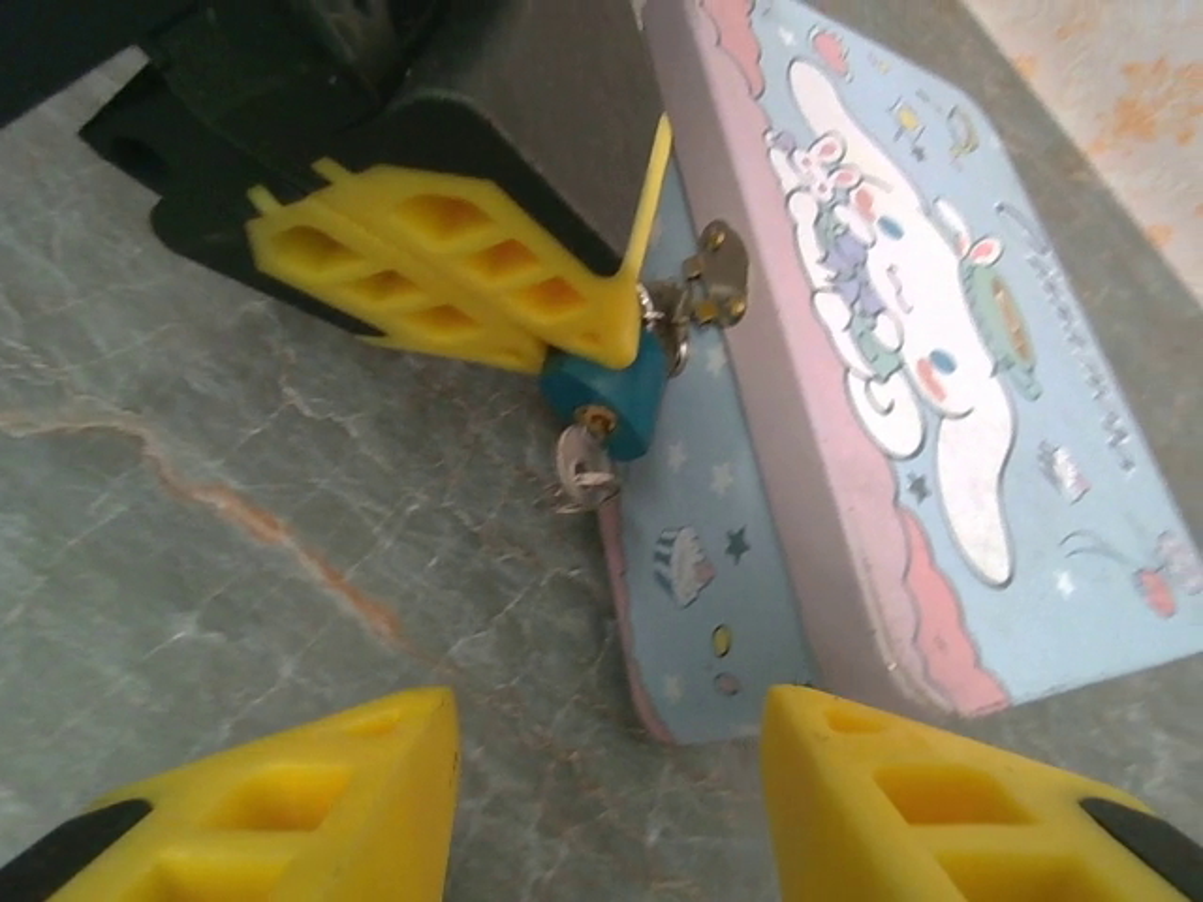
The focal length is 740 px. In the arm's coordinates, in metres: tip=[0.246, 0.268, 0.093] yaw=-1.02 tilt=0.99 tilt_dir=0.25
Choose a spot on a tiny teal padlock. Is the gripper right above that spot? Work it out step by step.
Tiny teal padlock: at (604, 395)
Where the gripper would land: (459, 762)
Offset right in the picture ≈ 0.002 m
Offset up in the picture ≈ 0.053 m
Picture right, in the arm's axes = (cos(yaw), sin(yaw)) = (cos(-1.02), sin(-1.02)) = (0.523, -0.852)
Picture up, in the arm's axes = (-sin(yaw), cos(yaw)) = (0.852, 0.523)
Move = offset right × picture right + offset up × picture up = 0.002 × (0.523, -0.852) + 0.053 × (0.852, 0.523) = (0.046, 0.026) m
Goal = tip + move = (0.246, 0.268) + (0.046, 0.026) = (0.292, 0.294) m
Distance to move = √(0.046² + 0.026²) = 0.053 m
Lined up (within 0.02 m)? 0.053 ≥ 0.02, so no
